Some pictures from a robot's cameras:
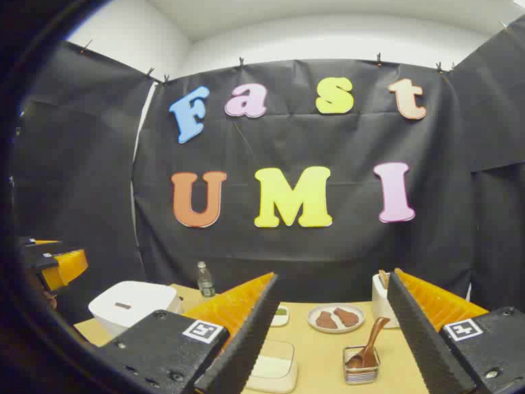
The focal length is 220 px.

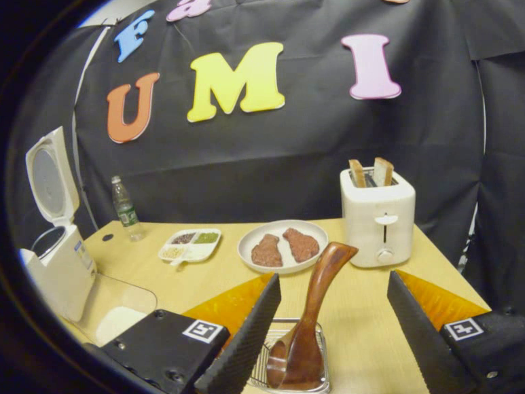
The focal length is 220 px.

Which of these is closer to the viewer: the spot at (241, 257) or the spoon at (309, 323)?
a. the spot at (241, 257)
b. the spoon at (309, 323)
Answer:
b
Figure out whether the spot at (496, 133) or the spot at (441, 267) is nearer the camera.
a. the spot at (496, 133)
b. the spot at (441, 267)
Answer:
b
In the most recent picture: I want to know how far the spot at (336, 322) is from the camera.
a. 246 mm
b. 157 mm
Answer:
a
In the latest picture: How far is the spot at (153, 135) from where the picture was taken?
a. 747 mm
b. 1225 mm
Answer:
a
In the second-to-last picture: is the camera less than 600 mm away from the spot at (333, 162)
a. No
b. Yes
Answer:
a
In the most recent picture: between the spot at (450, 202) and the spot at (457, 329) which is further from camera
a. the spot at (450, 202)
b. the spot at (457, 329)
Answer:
a
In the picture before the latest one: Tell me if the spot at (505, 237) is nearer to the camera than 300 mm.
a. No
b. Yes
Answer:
a
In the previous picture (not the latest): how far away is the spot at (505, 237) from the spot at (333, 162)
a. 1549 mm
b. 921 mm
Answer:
b
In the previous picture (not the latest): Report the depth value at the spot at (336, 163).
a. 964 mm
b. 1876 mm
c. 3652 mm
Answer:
a
